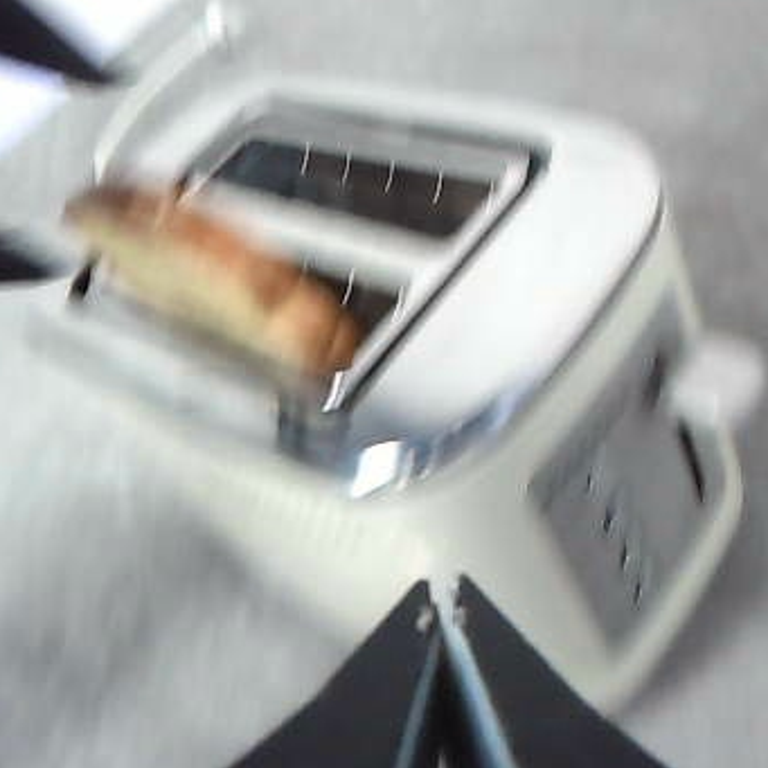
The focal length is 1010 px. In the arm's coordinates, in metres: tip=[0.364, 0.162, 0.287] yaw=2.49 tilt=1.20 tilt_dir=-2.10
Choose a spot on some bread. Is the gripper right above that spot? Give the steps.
Bread: pixel (179, 260)
Going straight down, the gripper lands: below the picture
Error right in the picture: about -0.105 m
Error up in the picture: about 0.193 m
Picture right, in the arm's axes = (cos(yaw), sin(yaw)) = (cos(2.49), sin(2.49)) = (-0.795, 0.606)
Picture up, in the arm's axes = (-sin(yaw), cos(yaw)) = (-0.606, -0.795)
Move = error right * picture right + error up * picture up = -0.105 * (-0.795, 0.606) + 0.193 * (-0.606, -0.795) = (-0.033, -0.217) m
Target = tip + move = (0.364, 0.162) + (-0.033, -0.217) = (0.331, -0.055) m
Length of the move = sqrt((-0.033)^2 + (-0.217)^2) = 0.219 m
Lined up (within 0.02 m)? 0.219 >= 0.02, so no
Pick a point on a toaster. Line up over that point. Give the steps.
Toaster: pixel (523, 429)
Going straight down, the gripper lands: below the picture
Error right in the picture: about -0.007 m
Error up in the picture: about 0.128 m
Picture right, in the arm's axes = (cos(yaw), sin(yaw)) = (cos(2.49), sin(2.49)) = (-0.795, 0.606)
Picture up, in the arm's axes = (-sin(yaw), cos(yaw)) = (-0.606, -0.795)
Move = error right * picture right + error up * picture up = -0.007 * (-0.795, 0.606) + 0.128 * (-0.606, -0.795) = (-0.072, -0.106) m
Target = tip + move = (0.364, 0.162) + (-0.072, -0.106) = (0.292, 0.056) m
Length of the move = sqrt((-0.072)^2 + (-0.106)^2) = 0.128 m
Lined up before moving (within 0.02 m)? 0.128 >= 0.02, so no
